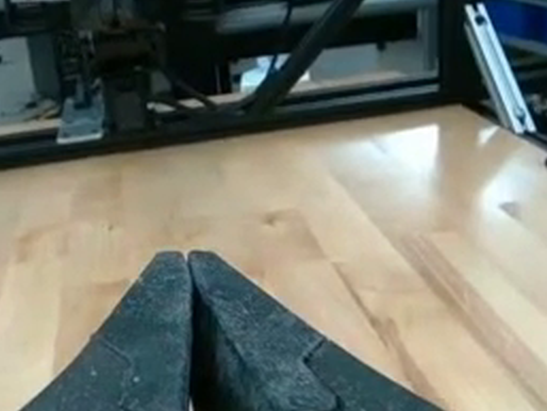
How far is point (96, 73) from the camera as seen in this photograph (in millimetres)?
720

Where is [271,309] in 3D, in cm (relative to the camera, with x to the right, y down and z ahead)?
(-0.1, 1.3, 8.7)

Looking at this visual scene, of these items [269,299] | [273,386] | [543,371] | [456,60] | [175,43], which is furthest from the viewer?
[175,43]

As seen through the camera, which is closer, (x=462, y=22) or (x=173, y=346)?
(x=173, y=346)

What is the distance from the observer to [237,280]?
0.316ft

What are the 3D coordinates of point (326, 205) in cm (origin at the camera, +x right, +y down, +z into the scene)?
(3.9, -0.1, 57.0)

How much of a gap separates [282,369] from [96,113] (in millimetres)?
750

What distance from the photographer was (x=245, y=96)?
774 mm

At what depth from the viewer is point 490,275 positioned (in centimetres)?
46.1

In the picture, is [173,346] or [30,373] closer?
[173,346]

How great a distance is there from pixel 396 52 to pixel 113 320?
37.89 inches

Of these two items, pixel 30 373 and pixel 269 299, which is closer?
pixel 269 299

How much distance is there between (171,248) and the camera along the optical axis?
51.6 cm

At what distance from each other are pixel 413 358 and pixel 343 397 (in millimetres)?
333

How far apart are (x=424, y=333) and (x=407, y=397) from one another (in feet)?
1.14

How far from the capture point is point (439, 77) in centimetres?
79.4

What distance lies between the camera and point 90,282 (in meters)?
0.47

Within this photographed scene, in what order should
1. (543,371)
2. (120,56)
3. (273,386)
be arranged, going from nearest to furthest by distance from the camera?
(273,386), (543,371), (120,56)

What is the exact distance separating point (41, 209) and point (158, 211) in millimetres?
110

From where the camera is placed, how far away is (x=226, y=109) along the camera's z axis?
0.77m

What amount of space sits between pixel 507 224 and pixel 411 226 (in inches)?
2.45

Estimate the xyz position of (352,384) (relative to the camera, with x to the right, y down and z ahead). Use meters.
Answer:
(0.007, 0.017, 0.069)

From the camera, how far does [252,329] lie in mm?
80
